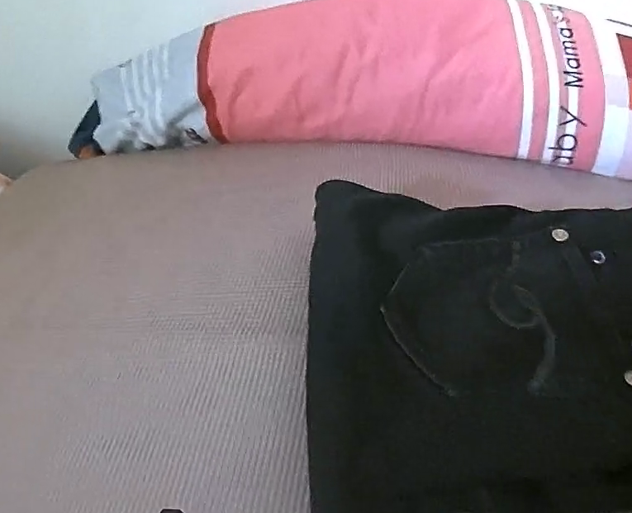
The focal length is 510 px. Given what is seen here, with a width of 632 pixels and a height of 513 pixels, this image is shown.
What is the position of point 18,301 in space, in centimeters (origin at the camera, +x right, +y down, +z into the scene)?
(-22.2, 2.2, 33.6)

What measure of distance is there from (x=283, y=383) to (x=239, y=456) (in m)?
0.048

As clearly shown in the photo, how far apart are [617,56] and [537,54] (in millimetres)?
77

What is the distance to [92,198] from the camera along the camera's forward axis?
450 millimetres

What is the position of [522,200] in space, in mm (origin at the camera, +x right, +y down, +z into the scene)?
(169, -53, 399)

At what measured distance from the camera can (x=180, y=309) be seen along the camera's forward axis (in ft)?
1.015

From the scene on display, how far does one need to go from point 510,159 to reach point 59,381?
41.9cm

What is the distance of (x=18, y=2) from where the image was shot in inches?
19.99

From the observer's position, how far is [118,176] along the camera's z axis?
0.481 metres

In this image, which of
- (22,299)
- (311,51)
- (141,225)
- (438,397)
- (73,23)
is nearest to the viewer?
(438,397)

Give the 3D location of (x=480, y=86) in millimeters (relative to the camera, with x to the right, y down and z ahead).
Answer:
(140, -155, 415)

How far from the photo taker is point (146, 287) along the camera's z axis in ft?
1.088

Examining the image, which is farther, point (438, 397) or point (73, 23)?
point (73, 23)

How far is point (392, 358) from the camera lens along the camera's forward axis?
23.6cm

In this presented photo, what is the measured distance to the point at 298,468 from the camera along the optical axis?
0.701 ft

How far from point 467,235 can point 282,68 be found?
0.254 metres

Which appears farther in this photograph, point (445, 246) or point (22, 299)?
point (22, 299)

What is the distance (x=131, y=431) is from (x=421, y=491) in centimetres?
14.9

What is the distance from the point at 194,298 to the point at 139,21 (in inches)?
15.15

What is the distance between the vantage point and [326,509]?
0.172 meters

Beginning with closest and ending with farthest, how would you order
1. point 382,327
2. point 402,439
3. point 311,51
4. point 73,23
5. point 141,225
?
1. point 402,439
2. point 382,327
3. point 141,225
4. point 311,51
5. point 73,23

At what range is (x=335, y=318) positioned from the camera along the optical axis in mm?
248
